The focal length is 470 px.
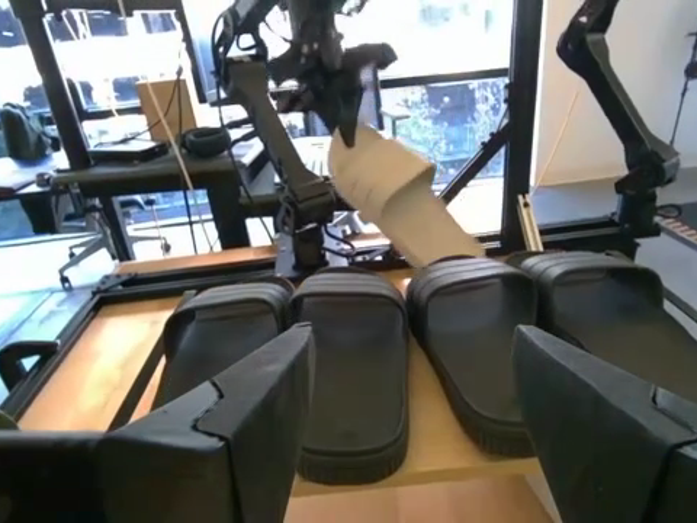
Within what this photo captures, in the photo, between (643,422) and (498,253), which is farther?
(498,253)

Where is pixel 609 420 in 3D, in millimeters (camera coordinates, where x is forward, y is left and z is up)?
(67, -38, -23)

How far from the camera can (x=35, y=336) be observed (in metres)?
2.35

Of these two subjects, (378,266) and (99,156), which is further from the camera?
(99,156)

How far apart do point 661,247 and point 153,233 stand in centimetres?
294.3

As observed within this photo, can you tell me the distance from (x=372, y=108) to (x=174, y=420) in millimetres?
628

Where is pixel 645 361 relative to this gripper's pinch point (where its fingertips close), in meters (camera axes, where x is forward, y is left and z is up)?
(0.186, -0.178, -0.044)

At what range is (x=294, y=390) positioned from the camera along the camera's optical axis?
90 mm

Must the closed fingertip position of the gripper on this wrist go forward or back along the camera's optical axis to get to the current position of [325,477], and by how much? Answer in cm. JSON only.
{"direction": "forward", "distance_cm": 15.8}

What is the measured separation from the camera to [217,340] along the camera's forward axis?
373mm

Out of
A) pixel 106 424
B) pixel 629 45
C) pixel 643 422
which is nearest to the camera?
pixel 643 422

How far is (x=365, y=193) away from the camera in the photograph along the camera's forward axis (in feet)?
2.06

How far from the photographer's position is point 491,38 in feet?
10.50

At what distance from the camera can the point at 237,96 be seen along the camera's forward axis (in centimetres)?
78.9

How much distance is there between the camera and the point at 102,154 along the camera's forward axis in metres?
1.14

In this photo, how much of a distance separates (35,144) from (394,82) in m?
2.23

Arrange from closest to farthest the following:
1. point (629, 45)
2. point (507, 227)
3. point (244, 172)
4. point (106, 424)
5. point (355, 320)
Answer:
point (355, 320) < point (106, 424) < point (507, 227) < point (244, 172) < point (629, 45)

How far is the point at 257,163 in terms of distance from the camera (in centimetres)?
115.1

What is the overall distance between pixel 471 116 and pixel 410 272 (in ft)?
9.66

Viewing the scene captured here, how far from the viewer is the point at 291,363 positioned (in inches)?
3.39

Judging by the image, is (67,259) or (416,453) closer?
(416,453)

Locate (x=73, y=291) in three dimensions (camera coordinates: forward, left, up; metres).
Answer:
(2.790, 1.615, -0.175)

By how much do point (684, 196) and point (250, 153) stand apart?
336.6cm

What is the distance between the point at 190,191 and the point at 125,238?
1407 millimetres

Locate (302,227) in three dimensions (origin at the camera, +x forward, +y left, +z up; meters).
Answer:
(0.804, 0.077, 0.058)

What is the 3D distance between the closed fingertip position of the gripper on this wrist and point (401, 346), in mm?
242

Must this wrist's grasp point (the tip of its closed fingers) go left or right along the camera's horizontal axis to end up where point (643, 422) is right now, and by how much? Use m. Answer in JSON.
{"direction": "right", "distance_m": 0.026}
